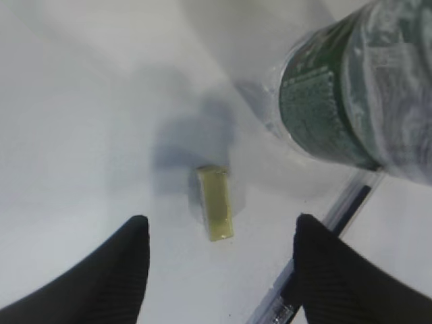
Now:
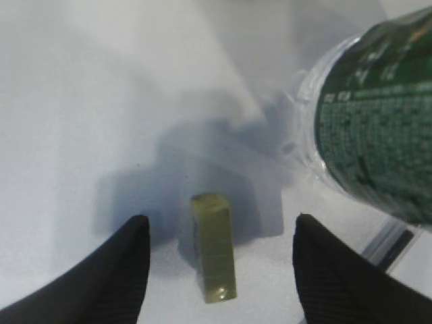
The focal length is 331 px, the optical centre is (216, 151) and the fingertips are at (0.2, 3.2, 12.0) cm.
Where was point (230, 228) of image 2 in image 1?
[226, 185]
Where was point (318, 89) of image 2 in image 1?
[280, 79]
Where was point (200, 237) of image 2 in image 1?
[204, 195]
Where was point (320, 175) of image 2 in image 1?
[292, 145]
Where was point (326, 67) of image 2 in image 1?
[285, 63]
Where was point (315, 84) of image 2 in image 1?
[278, 76]
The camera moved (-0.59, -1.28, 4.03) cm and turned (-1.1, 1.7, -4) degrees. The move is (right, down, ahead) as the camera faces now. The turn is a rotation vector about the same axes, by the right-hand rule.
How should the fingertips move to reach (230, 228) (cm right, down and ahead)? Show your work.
Same point in image 1: (226, 185)
Lens distortion: small
Corrected for the turn = (226, 185) rotated by (1.1, -1.7, 4) degrees = (214, 179)
Parallax in y = 179 - 228 = -49 px
Pixels from centre = 179 - 151 = 28 px
Depth = (focal length * move down - pixels from centre * move ahead) / parallax = (331 * (-1.28) - 28 * 4.03) / (-49) = (-423.68 - 112.84) / (-49) = -536.52 / (-49) = 10.9 cm
Right of the camera = (x - centre x) * depth / focal length = (230 - 216) * 10.9 / 331 = 0.5 cm
Down from the camera = (y - centre y) * depth / focal length = (228 - 151) * 10.9 / 331 = 2.5 cm
From the fingertips = (right, down, depth) - fingertips = (0.5, 2.5, 10.9) - (0.2, 3.2, 12.0) = (0.3, -0.7, -1.1) cm
Would the fingertips close on that exact spot? yes
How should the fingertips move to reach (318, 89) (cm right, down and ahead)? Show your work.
Same point in image 1: (280, 79)
Lens distortion: small
Corrected for the turn = (280, 79) rotated by (1.1, -1.7, 4) degrees = (275, 77)
Parallax in x = 275 - 318 = -43 px
Pixels from centre = 275 - 216 = 59 px
Depth = (focal length * move right - pixels from centre * move ahead) / parallax = (331 * (-0.59) - 59 * 4.03) / (-43) = (-195.29 - 237.77) / (-43) = -433.06 / (-43) = 10.1 cm
Right of the camera = (x - centre x) * depth / focal length = (318 - 216) * 10.1 / 331 = 3.1 cm
Down from the camera = (y - centre y) * depth / focal length = (89 - 151) * 10.1 / 331 = -1.9 cm
From the fingertips = (right, down, depth) - fingertips = (3.1, -1.9, 10.1) - (0.2, 3.2, 12.0) = (2.9, -5.1, -1.9) cm
Would the fingertips close on that exact spot? no
